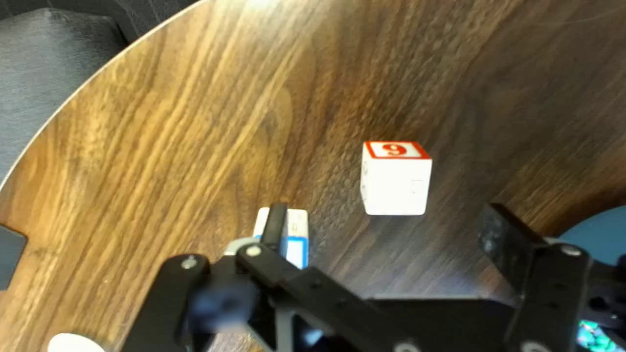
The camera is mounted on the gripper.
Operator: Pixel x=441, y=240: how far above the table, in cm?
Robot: 0.0 cm
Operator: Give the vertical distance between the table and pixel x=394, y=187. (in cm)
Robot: 3.0 cm
